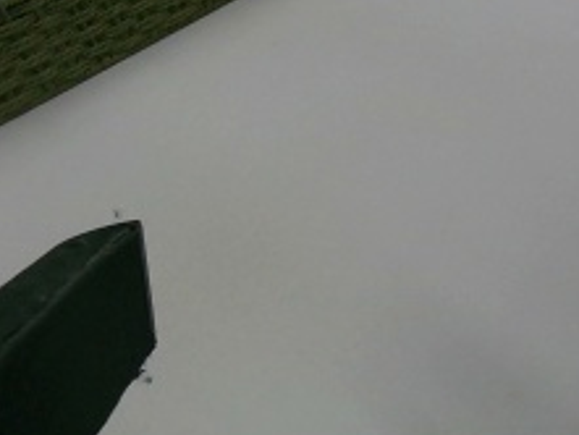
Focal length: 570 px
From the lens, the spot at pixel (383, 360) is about 0.21 m away.
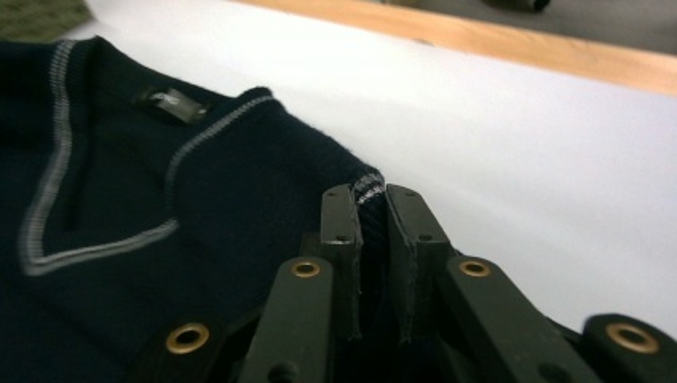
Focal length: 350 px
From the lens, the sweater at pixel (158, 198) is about 0.21 m away.
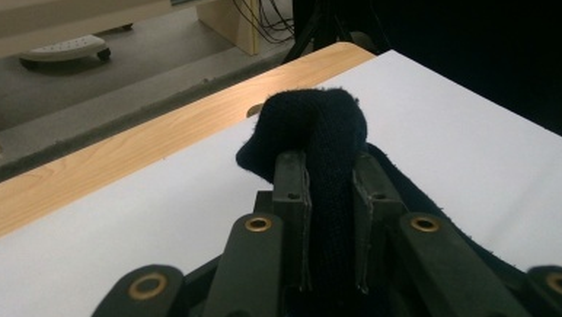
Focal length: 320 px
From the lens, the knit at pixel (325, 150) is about 0.10 m away.
